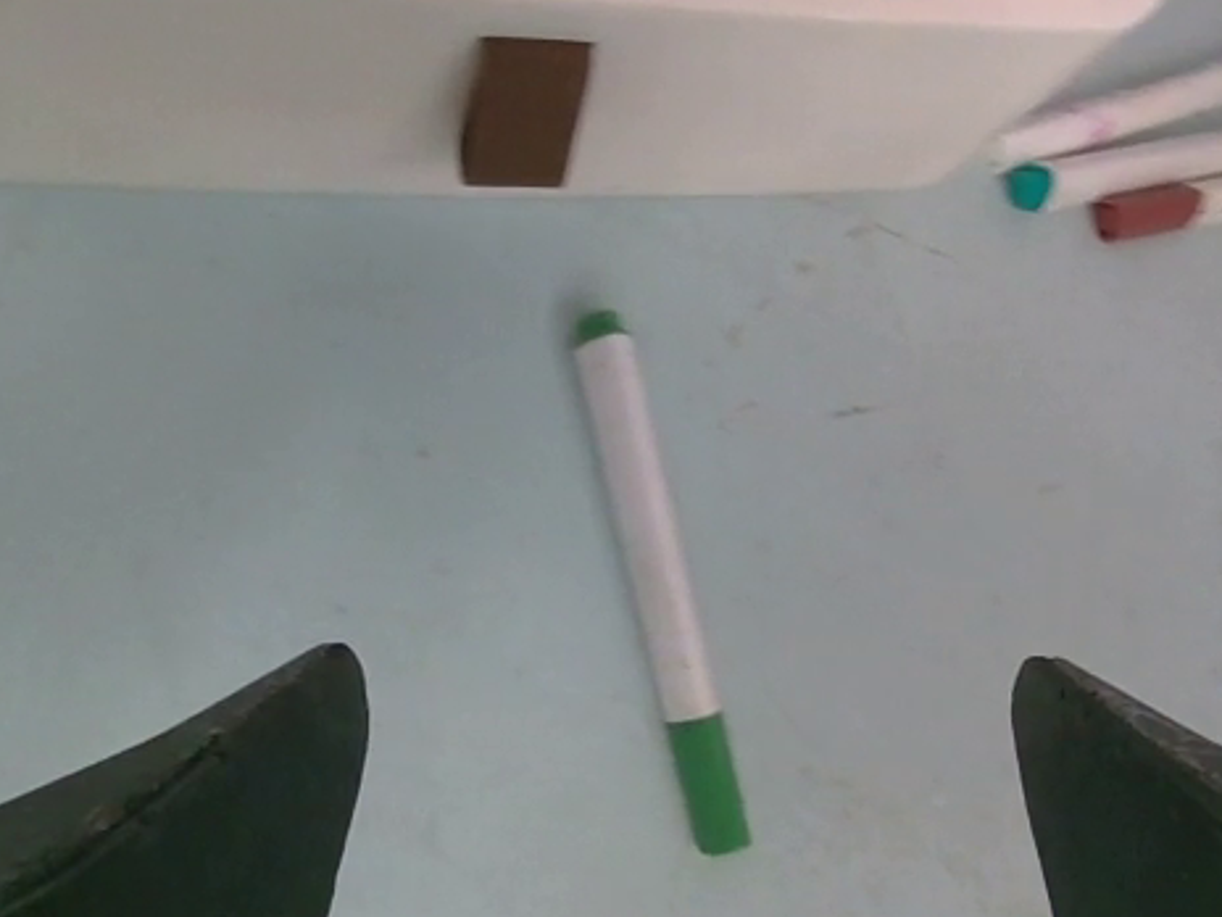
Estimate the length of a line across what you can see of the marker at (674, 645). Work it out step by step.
Real size ≈ 12.5 cm
Edge pixels: (594, 312), (724, 852)
Apparent size = √((724 - 594)² + (852 - 312)²) = 555 px
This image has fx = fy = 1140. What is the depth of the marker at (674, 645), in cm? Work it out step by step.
Distance = focal length × real size / apparent size = 1140 × 12.5 / 555 = 25.7 cm
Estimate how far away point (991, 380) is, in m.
0.297
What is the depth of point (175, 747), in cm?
11.5
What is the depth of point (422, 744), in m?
0.236
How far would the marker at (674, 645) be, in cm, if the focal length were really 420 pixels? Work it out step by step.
Distance = focal length × real size / apparent size = 420 × 12.5 / 555 = 9.5 cm
